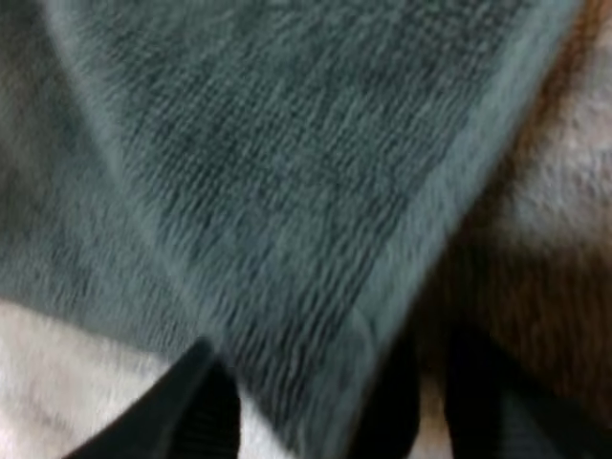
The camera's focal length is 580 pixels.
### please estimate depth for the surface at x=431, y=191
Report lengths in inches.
Estimated at 4.2 inches.

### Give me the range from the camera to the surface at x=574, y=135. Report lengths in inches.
The camera is 3.9 inches from the surface at x=574, y=135.

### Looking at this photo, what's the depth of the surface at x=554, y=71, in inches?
3.9 inches or so.

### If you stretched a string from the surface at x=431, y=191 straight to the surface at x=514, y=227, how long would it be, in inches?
Estimated: 0.6 inches.

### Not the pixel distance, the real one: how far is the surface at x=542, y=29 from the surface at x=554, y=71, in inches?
It's about 0.3 inches.

